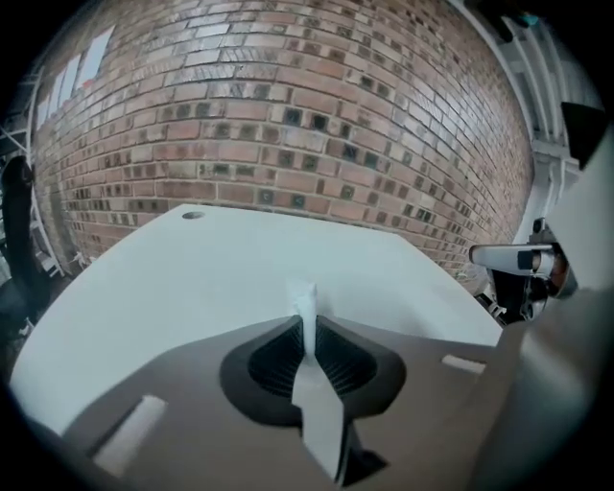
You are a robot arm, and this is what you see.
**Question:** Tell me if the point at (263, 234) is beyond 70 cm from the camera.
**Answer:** No.

